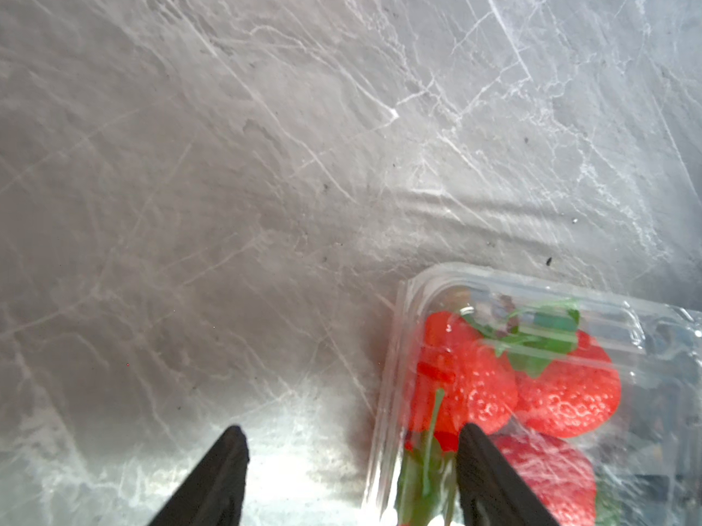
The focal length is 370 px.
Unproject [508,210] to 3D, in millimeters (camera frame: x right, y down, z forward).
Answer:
(69, -22, 159)

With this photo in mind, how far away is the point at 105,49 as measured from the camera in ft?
0.366

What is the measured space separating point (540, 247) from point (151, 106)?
16.3 cm

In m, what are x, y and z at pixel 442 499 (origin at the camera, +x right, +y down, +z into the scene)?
(0.030, 0.073, 0.126)

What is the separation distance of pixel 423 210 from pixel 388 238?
0.019 meters

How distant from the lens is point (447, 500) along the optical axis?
0.126 m

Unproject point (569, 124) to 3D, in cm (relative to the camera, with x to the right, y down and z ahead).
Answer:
(10.3, -6.1, 16.7)

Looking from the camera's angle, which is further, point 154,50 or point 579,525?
point 579,525

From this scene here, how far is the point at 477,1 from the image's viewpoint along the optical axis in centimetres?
14.9

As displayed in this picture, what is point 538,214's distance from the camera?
0.164 metres

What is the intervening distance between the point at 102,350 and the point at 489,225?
0.148 m

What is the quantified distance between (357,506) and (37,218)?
0.465ft

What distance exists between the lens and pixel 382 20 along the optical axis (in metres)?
0.137

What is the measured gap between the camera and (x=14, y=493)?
0.370 ft

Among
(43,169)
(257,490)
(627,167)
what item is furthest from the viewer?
(627,167)

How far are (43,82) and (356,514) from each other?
0.565 feet

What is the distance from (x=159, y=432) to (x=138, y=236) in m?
0.060

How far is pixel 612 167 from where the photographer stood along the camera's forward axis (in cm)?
17.6

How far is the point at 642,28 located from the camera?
0.178 metres

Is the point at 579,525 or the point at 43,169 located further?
the point at 579,525

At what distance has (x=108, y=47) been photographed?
0.367 ft

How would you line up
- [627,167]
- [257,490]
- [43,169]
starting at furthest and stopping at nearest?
[627,167], [257,490], [43,169]

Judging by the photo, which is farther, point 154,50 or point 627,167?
point 627,167
